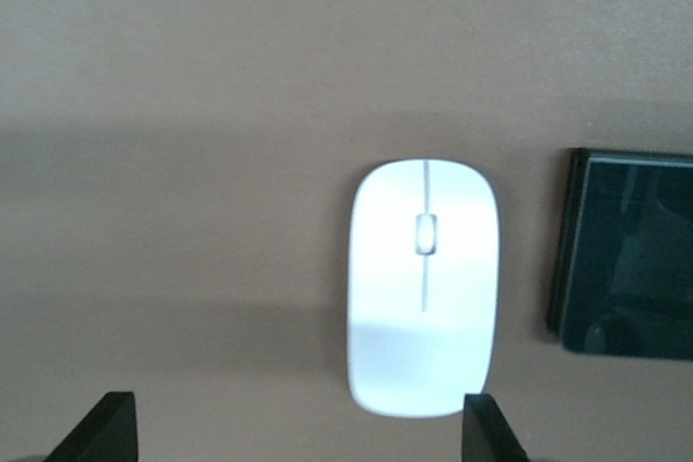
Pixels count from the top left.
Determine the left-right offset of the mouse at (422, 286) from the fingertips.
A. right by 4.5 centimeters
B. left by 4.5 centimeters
A
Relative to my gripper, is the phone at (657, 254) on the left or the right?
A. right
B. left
A
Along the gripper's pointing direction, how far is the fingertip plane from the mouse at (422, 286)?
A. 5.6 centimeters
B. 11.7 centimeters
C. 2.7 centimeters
A
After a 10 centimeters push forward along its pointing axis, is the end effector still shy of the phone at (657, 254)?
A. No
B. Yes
A
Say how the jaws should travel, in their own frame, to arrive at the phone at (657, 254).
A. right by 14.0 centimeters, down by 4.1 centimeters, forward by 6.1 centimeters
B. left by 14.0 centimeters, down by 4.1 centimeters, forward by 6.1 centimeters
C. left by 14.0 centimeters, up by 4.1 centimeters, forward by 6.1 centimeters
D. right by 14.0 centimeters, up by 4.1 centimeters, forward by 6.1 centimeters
D
